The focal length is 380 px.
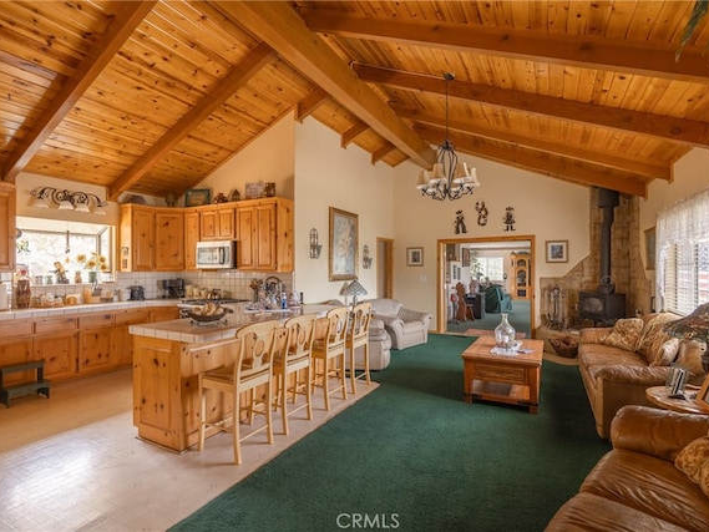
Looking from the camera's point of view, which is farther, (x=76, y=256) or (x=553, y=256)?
(x=553, y=256)

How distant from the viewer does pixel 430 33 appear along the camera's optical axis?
3.18 m

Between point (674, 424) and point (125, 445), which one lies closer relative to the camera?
point (674, 424)

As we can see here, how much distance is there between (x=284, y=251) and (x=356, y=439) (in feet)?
9.66

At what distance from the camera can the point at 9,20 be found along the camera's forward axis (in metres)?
3.13

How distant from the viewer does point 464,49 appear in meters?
3.10

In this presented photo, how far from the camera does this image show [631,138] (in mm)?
4184

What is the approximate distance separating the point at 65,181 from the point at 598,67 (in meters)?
6.29

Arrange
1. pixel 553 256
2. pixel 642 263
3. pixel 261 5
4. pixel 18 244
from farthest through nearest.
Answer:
pixel 553 256 > pixel 642 263 > pixel 18 244 > pixel 261 5

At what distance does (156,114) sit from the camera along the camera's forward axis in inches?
185

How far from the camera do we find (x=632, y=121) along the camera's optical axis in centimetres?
357

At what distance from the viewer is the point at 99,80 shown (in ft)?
13.1

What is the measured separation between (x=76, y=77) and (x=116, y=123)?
100 cm

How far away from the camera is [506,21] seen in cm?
285

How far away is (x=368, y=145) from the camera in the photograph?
739 cm

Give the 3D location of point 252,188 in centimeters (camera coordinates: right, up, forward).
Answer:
(-153, 115, 566)

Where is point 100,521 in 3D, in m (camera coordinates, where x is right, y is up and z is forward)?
(-1.47, -1.48, 2.19)

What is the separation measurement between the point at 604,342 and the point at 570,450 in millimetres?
2281

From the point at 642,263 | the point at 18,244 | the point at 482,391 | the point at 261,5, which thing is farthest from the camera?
the point at 642,263

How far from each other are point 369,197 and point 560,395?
4854 millimetres

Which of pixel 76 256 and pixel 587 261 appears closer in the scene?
pixel 76 256

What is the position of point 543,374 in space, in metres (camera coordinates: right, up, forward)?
(2.56, -1.47, 5.10)

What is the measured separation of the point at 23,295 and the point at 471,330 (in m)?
7.91
